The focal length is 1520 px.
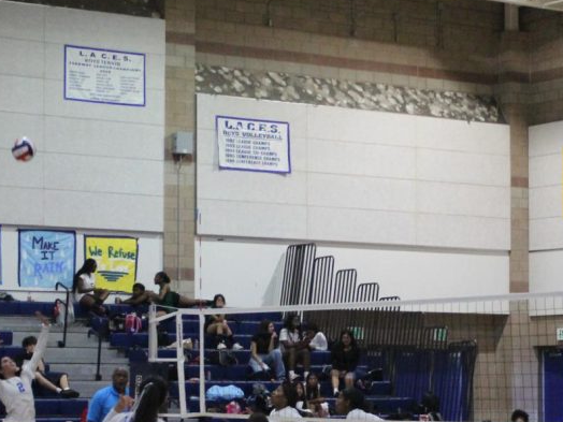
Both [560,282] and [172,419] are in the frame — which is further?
[560,282]

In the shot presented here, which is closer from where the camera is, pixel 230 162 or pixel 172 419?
pixel 172 419

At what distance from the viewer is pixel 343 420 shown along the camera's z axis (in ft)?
46.9

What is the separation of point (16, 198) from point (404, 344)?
7.87 meters

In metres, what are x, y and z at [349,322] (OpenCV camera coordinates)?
(1.26, 2.06, 27.96)

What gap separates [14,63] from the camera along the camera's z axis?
1021 inches

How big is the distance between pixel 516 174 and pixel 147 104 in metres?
8.37

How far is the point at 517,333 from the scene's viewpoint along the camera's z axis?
30.6 metres

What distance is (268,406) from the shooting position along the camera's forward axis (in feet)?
62.1

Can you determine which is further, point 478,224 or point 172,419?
point 478,224

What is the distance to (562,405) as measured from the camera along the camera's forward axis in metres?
29.9

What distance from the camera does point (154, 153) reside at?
2704cm

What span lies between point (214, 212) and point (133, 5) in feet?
13.0

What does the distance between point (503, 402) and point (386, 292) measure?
10.0ft

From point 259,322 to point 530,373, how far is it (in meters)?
6.59

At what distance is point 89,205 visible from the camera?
26.3 m

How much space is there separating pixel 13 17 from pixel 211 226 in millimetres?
5130

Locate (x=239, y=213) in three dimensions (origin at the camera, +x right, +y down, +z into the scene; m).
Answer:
(-0.78, 0.04, 27.97)

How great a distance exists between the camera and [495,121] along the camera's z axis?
102ft

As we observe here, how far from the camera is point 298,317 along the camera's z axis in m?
26.7

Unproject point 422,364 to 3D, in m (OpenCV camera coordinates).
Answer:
(2.50, 2.72, 26.80)
